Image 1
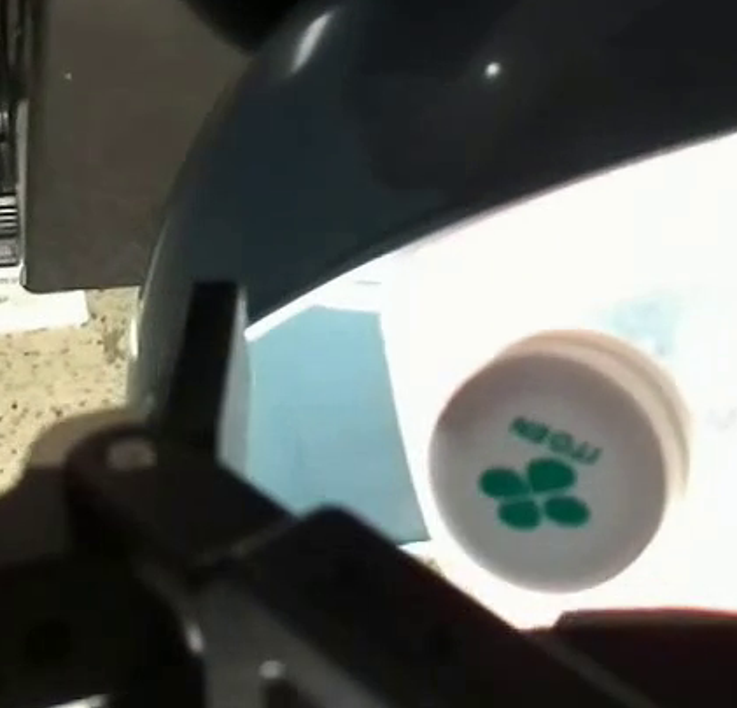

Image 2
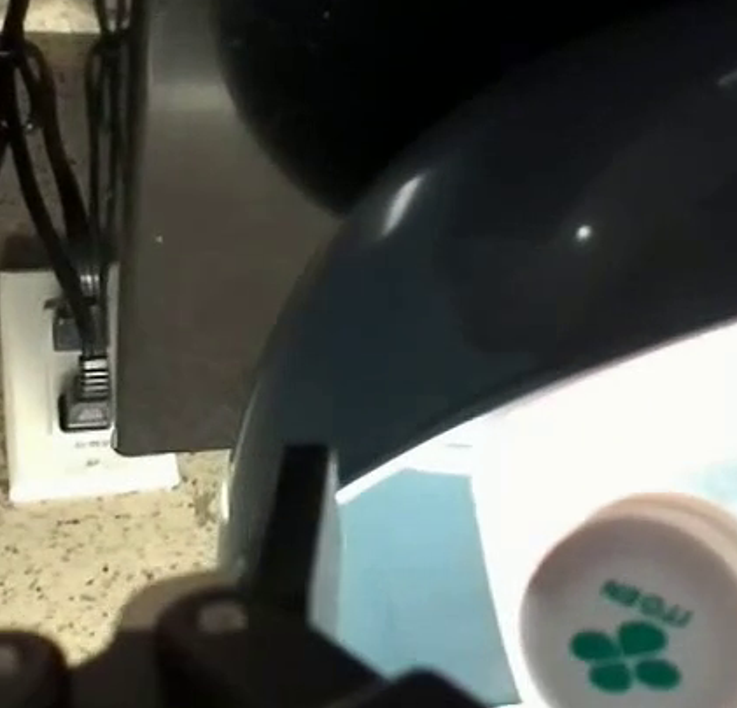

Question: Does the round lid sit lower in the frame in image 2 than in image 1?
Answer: Yes.

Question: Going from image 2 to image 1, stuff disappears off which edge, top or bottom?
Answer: Top.

